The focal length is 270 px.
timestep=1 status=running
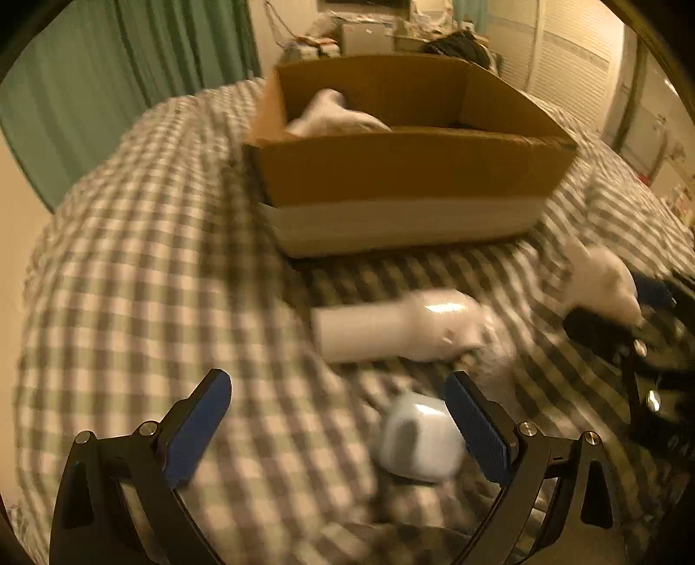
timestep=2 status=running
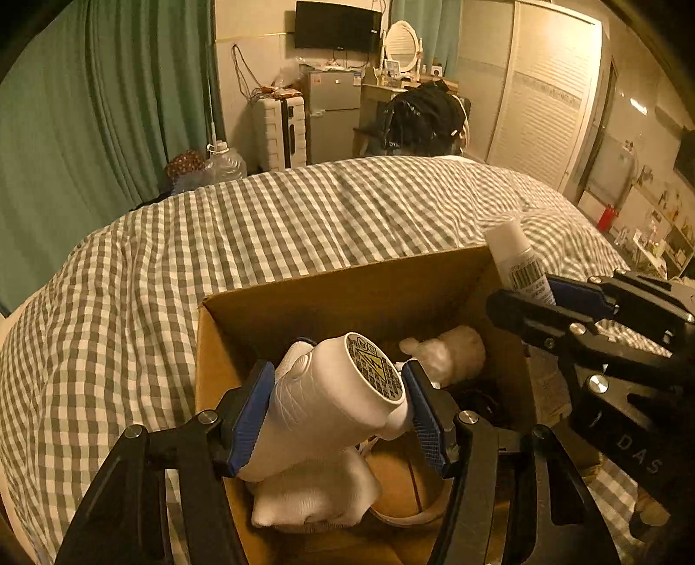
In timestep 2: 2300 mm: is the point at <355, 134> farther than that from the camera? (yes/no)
No
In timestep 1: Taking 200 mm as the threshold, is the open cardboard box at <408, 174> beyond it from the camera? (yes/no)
No
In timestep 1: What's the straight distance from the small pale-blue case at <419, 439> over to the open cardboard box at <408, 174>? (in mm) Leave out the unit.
133
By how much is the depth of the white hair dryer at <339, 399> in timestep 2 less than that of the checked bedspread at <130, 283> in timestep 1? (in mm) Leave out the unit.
28
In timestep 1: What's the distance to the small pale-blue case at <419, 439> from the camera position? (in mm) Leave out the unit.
117
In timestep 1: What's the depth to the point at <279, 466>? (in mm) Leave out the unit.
99
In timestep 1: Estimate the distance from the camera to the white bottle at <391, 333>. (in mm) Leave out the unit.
141
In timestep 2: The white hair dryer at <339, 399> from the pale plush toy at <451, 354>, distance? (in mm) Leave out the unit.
152
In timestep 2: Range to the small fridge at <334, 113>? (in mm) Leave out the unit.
1526
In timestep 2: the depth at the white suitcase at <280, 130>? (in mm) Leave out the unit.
1421
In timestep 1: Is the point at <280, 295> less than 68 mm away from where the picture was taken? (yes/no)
No
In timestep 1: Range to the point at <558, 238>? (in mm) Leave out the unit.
167
